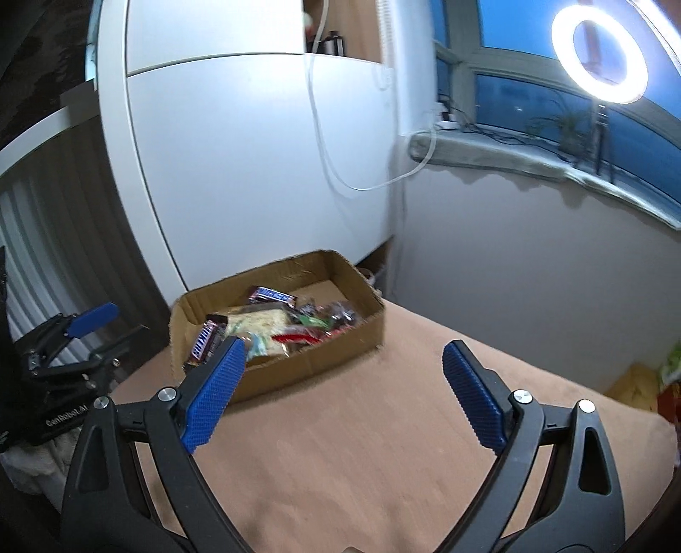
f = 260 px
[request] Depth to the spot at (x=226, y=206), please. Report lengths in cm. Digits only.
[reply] 36.9
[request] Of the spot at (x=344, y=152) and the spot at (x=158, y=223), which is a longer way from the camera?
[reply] spot at (x=344, y=152)
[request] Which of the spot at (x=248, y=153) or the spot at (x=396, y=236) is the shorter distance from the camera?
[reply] spot at (x=248, y=153)
